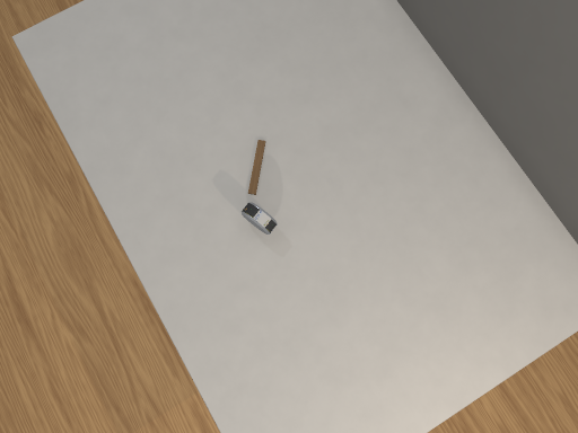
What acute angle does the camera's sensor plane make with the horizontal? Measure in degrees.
11

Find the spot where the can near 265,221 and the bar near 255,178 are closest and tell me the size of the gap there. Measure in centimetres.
3.7

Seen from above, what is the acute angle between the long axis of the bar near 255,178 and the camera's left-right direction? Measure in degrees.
81

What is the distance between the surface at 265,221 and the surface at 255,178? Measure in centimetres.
14.4

